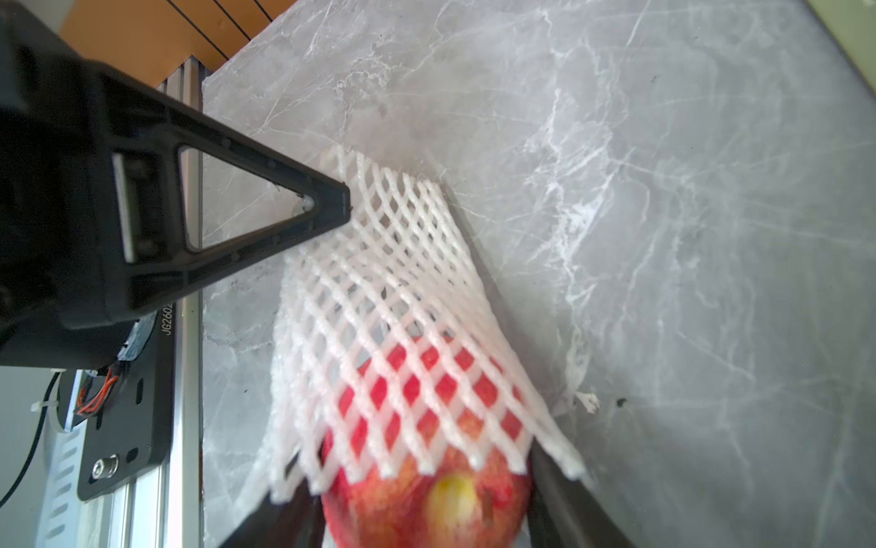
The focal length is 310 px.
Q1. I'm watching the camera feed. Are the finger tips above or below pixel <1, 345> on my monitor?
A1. below

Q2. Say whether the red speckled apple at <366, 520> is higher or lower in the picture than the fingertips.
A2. lower

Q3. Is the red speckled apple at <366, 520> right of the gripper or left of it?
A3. left

